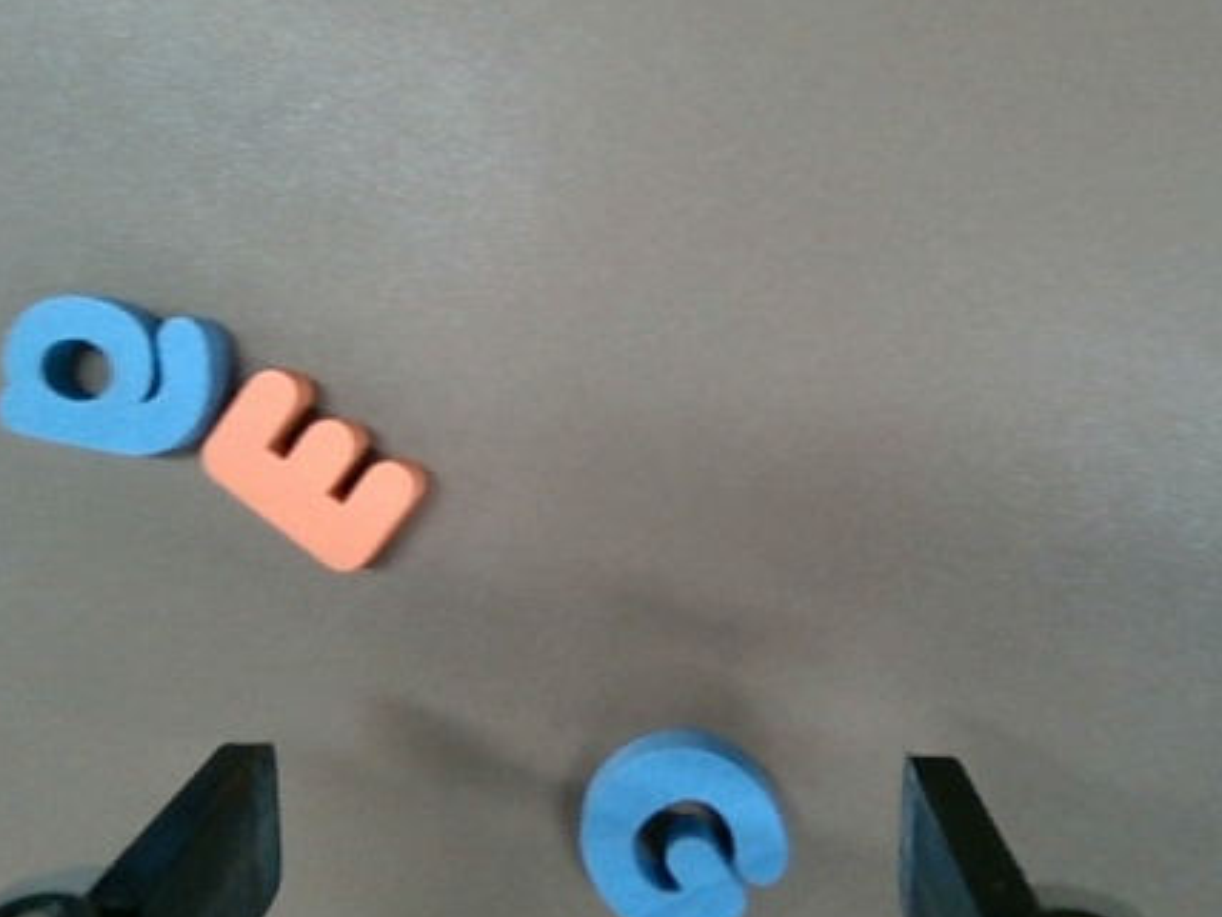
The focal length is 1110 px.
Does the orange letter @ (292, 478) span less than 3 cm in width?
Yes.

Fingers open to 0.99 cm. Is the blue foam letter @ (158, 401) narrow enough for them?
No.

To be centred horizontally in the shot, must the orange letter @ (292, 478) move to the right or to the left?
Right.

